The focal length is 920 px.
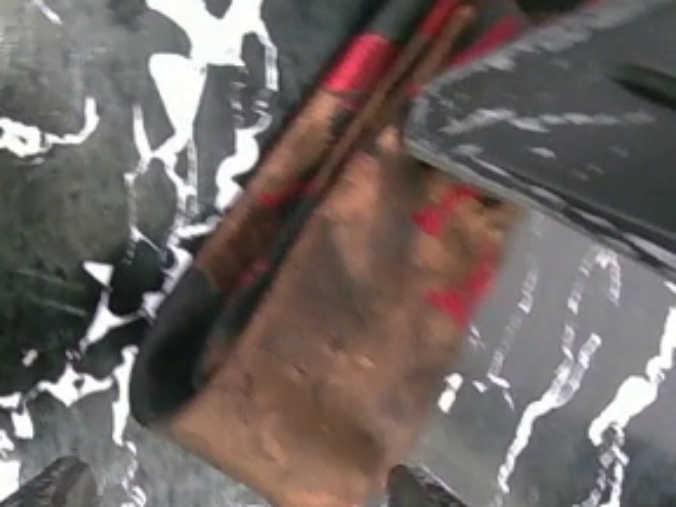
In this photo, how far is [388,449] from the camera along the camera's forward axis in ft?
0.51

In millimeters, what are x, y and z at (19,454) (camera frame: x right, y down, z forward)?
(-55, 35, 152)

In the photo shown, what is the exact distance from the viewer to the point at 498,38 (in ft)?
0.56

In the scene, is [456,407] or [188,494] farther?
[456,407]

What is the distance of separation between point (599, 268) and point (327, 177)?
0.279 feet

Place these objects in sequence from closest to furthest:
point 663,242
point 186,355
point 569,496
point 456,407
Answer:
point 663,242, point 186,355, point 456,407, point 569,496

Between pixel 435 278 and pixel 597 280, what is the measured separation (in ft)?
0.24

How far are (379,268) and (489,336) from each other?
57 mm

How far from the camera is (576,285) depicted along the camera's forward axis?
21.7cm

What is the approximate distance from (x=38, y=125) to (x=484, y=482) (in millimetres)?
135

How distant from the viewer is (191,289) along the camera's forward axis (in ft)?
0.53

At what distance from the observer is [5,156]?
139mm

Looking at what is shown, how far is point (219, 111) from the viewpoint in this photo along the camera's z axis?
15.7 centimetres

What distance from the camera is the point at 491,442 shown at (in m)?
0.22

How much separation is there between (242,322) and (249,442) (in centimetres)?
2.0

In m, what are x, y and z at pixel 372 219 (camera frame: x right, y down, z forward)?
(0.006, -0.005, 0.161)

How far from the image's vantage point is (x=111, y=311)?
6.10 inches

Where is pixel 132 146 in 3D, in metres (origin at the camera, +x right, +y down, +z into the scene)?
(-0.034, -0.017, 0.150)

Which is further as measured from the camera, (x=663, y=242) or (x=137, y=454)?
(x=137, y=454)

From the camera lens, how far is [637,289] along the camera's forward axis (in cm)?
23.0

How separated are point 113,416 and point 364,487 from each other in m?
0.05

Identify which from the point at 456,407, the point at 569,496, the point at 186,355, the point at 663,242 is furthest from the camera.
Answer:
the point at 569,496

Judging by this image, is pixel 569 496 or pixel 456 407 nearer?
pixel 456 407
